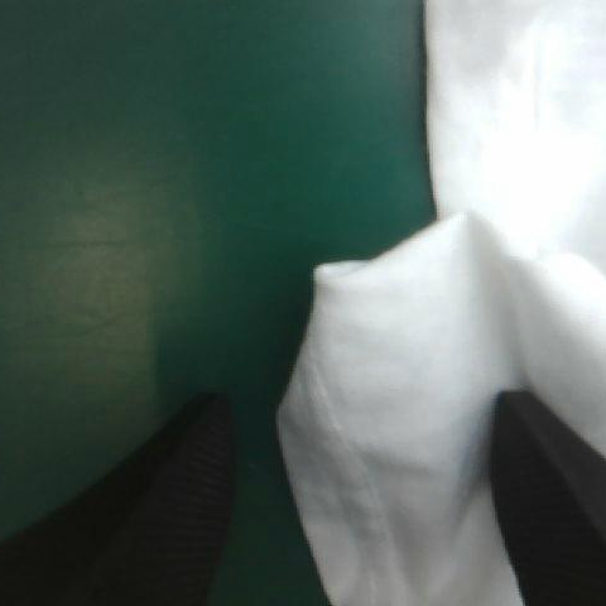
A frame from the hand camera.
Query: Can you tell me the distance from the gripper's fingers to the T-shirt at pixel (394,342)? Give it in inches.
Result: 0.9 in
